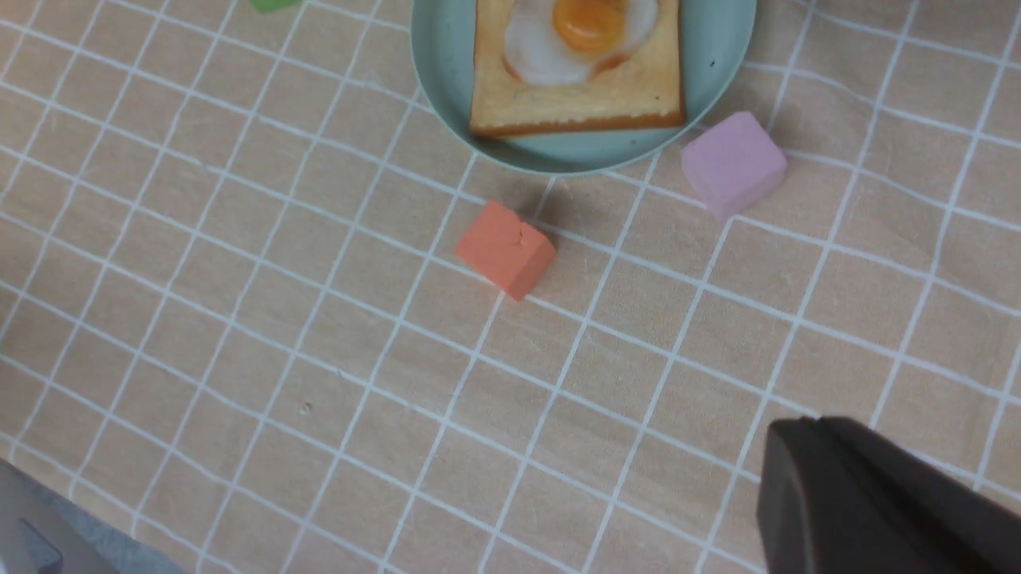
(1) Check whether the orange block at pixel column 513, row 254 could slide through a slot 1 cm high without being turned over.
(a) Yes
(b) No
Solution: (b)
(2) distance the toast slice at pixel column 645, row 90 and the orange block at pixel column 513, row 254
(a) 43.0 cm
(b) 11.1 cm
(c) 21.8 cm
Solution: (b)
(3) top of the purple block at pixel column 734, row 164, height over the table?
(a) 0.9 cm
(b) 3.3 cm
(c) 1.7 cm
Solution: (b)
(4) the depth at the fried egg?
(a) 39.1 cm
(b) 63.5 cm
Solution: (a)
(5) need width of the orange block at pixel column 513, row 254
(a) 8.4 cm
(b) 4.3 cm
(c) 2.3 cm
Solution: (b)
